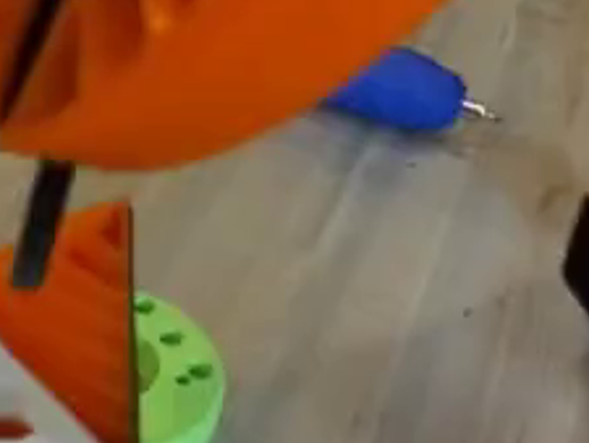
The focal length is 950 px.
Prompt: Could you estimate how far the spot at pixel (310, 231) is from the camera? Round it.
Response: I'd estimate 48 centimetres.

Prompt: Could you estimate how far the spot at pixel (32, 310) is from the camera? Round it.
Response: I'd estimate 13 centimetres.

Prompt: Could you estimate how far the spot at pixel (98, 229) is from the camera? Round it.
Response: I'd estimate 15 centimetres.

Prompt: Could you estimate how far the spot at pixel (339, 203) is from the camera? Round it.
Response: I'd estimate 51 centimetres.

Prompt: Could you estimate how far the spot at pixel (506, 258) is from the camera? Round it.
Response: I'd estimate 50 centimetres.

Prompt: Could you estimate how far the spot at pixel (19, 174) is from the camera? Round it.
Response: I'd estimate 46 centimetres.

